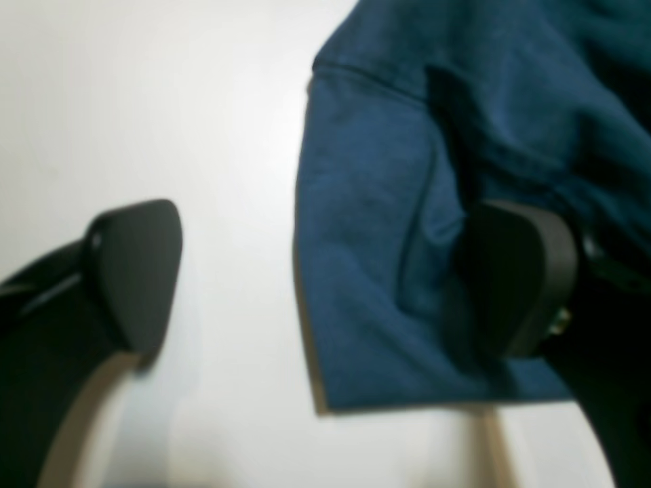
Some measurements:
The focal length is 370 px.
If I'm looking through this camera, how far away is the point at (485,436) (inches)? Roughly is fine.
Around 5 in.
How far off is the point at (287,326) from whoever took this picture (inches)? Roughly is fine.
Around 5 in.
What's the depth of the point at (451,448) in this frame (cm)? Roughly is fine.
Around 11 cm.
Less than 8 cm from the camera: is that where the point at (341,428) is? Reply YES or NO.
NO.
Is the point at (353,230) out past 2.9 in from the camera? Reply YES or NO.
YES.
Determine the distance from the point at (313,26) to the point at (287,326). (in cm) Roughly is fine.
Around 10 cm.
